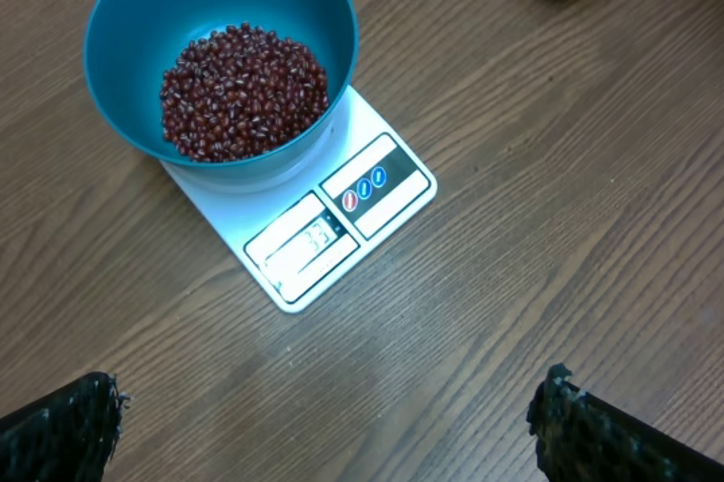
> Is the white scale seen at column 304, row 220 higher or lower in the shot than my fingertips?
higher
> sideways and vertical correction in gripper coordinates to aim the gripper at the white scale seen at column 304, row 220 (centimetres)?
left: 2.0 centimeters, down: 5.5 centimeters
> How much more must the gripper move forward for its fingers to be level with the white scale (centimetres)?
about 23.0 centimeters
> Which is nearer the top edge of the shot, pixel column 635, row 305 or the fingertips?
pixel column 635, row 305
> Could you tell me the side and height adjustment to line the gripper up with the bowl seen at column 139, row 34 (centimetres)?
left: 13.4 centimeters, up: 7.0 centimeters
